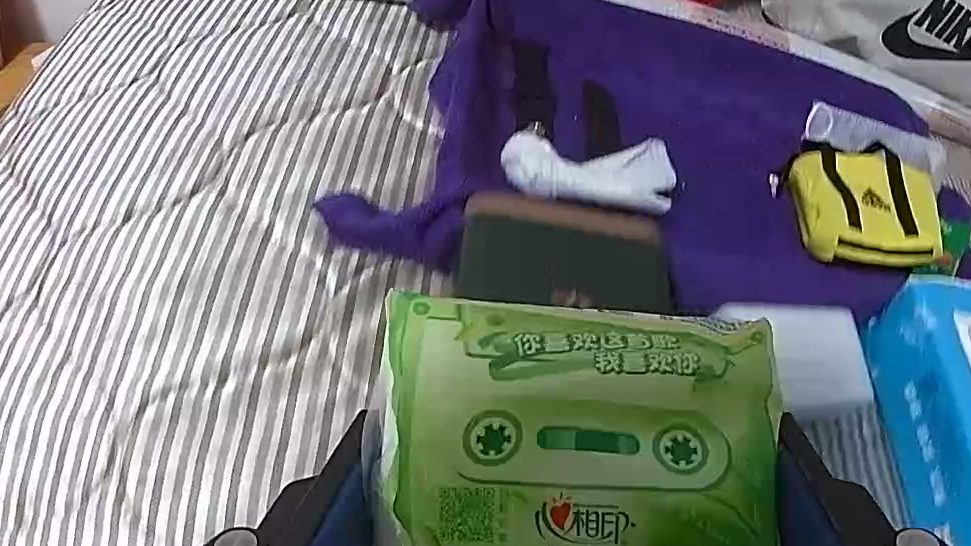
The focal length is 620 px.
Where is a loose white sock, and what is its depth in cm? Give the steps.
Location: (595, 167)
Edges: (500, 165), (676, 178)
Apparent size = √((676 − 500)² + (178 − 165)²) = 176 px
True size ≈ 9.0 cm
Depth = focal length × true size / apparent size = 620 × 9.0 / 176 = 31.7 cm
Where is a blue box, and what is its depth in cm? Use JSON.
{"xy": [966, 427], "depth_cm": 23.4}
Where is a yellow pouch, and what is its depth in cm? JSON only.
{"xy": [866, 197], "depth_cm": 34.3}
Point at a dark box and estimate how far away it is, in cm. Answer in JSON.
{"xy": [560, 257], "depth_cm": 21.8}
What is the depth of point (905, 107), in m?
0.432
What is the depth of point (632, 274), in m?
0.222
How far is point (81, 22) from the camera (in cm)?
29.8
